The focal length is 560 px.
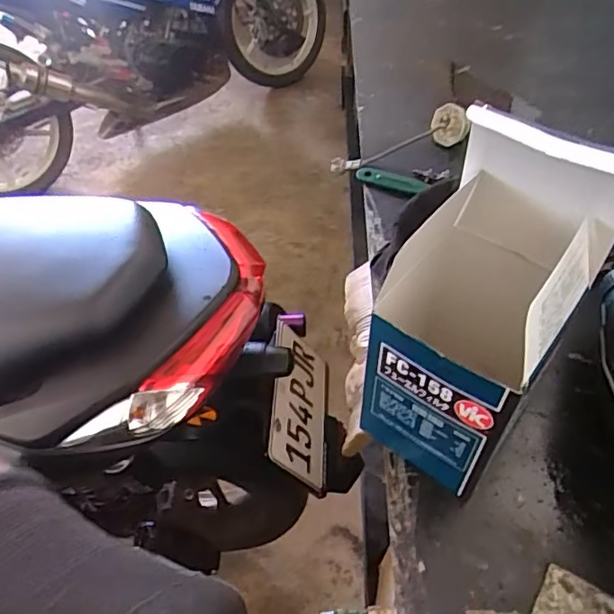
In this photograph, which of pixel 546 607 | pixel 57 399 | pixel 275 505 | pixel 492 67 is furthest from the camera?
pixel 492 67

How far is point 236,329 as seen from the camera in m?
0.657

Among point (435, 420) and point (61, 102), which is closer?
point (435, 420)

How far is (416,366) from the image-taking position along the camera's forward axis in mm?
366

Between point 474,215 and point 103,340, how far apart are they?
420 mm

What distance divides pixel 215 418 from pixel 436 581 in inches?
17.60

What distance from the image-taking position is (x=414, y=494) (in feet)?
1.441

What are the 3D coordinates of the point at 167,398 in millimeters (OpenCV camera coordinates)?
(-150, 98, 606)

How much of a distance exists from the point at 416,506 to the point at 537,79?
1147mm

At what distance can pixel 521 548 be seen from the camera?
41.4 cm

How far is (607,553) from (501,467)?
93mm

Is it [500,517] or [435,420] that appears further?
[500,517]

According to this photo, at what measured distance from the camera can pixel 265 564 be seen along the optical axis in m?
1.309

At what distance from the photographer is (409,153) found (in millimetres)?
828

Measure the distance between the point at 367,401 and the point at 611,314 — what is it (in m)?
0.227

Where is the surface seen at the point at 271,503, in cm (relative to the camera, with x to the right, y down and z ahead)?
(-7.0, 39.0, 111.9)

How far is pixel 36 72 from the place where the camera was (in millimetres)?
2063

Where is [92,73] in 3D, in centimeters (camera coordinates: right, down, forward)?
(-94.6, -102.9, 248.6)

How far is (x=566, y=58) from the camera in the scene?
3.937ft

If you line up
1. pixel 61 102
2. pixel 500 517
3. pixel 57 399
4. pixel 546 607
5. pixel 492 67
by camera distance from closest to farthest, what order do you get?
pixel 546 607 → pixel 500 517 → pixel 57 399 → pixel 492 67 → pixel 61 102

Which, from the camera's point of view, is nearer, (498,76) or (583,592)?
(583,592)

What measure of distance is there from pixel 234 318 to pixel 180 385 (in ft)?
0.331

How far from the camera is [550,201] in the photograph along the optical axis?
0.381 m
